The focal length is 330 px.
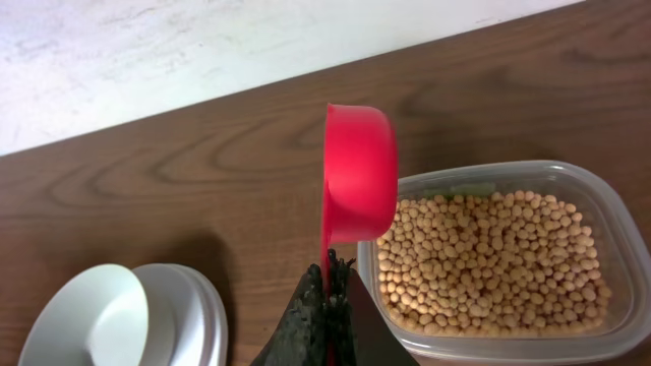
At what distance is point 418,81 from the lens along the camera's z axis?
0.377 metres

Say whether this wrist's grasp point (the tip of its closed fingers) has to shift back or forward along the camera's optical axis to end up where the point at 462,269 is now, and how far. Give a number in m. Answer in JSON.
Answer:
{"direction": "forward", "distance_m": 0.124}

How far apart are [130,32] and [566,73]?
0.471 metres

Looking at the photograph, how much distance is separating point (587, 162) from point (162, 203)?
0.446m

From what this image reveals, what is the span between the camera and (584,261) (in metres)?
0.206

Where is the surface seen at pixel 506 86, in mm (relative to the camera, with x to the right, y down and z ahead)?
(190, -97, 339)

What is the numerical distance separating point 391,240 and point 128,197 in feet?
1.178

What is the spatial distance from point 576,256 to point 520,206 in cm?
4.4

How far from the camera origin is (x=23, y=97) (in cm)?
45.9

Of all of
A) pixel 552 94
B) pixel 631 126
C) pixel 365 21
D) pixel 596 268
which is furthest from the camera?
pixel 365 21

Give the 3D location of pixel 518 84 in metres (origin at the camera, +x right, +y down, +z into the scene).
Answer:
(0.201, -0.099, 0.336)

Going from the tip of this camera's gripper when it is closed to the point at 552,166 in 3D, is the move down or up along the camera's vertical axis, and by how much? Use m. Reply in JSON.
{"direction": "up", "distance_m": 0.045}

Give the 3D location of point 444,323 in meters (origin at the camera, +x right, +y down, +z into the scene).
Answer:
(0.076, 0.089, 0.205)

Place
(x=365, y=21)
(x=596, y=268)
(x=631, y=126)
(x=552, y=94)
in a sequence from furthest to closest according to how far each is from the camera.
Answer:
(x=365, y=21) → (x=552, y=94) → (x=631, y=126) → (x=596, y=268)

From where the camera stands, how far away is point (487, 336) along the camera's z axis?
19.5cm

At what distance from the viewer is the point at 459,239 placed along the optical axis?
22.5 cm

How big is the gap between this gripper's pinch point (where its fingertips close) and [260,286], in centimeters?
23.9

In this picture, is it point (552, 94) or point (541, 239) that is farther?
point (552, 94)

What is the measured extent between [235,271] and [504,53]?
0.370 meters

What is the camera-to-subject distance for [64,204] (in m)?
0.465

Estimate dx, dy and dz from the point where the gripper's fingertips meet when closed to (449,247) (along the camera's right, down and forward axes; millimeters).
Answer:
(85, 10, 126)

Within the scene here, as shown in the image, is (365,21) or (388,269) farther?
(365,21)

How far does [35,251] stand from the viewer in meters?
0.438

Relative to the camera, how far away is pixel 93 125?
51.3 centimetres

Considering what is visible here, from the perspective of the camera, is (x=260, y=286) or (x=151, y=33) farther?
(x=151, y=33)

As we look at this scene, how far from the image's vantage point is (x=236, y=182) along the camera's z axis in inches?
15.22

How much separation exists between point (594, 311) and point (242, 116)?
396 millimetres
